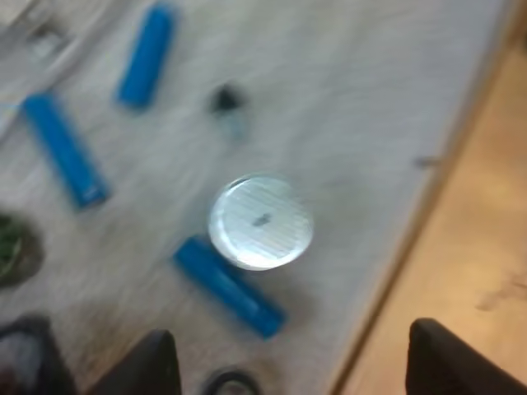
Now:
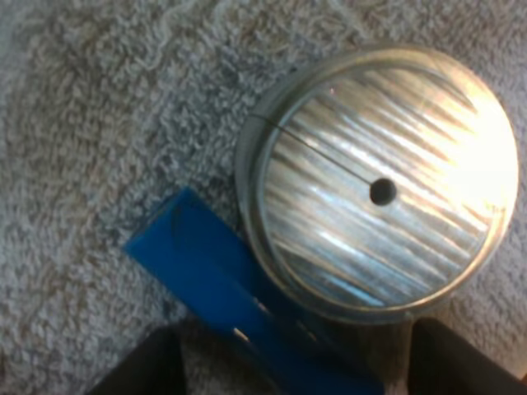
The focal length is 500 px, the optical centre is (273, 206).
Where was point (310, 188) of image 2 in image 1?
[246, 211]
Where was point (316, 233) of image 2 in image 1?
[250, 227]
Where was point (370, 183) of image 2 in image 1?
[267, 208]
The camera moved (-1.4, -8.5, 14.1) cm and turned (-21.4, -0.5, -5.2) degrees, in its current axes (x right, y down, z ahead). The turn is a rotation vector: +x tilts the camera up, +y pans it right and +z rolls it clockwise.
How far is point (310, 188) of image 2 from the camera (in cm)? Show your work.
In image 1: (246, 211)
Lens distortion: small
Without the rotation = (246, 211) rotated by (21.4, 0.5, 5.2) degrees = (257, 14)
Parallax in y = 14 - 188 = -174 px
Pixels from centre = 14 - 206 = -192 px
Depth = (focal length * move down - pixels from centre * move ahead) / parallax = (500 * (-8.5) - (-192) * 14.1) / (-174) = (-4250 - (-2707.2)) / (-174) = -1542.8 / (-174) = 8.9 cm
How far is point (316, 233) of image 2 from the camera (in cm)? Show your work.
In image 1: (250, 227)
Lens distortion: small
Without the rotation = (250, 227) rotated by (21.4, 0.5, 5.2) degrees = (260, 32)
Parallax in y = 32 - 233 = -201 px
Pixels from centre = 32 - 206 = -174 px
Depth = (focal length * move down - pixels from centre * move ahead) / parallax = (500 * (-8.5) - (-174) * 14.1) / (-201) = (-4250 - (-2453.4)) / (-201) = -1796.6 / (-201) = 8.9 cm
